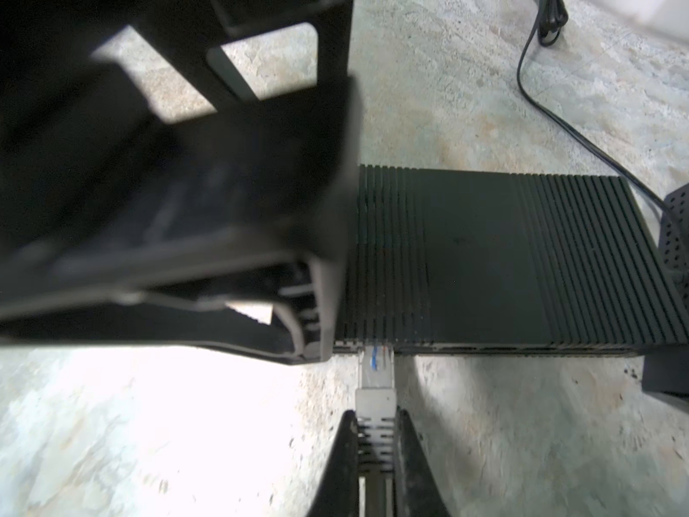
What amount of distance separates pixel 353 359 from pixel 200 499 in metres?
0.068

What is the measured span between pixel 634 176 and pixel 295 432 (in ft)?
0.678

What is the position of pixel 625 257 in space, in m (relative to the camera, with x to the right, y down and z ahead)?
(0.107, 0.000, 0.100)

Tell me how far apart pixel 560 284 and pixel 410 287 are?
55mm

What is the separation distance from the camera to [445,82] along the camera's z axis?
0.163 metres

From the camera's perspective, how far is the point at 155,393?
119 mm

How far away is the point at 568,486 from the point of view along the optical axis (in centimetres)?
10.3

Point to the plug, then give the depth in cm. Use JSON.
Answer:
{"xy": [376, 389], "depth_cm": 9.2}

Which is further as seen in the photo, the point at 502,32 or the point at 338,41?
the point at 502,32

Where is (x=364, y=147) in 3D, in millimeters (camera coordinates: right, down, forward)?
(11, -54, 149)

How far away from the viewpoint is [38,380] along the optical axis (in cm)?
12.2

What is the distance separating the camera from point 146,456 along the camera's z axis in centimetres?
11.3

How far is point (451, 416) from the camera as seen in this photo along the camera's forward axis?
11.2cm

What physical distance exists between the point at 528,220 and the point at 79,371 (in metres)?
0.181

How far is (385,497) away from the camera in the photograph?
2.38 inches

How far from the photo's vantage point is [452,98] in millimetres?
159

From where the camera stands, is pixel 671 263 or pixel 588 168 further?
pixel 588 168

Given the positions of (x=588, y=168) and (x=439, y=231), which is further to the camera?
(x=588, y=168)
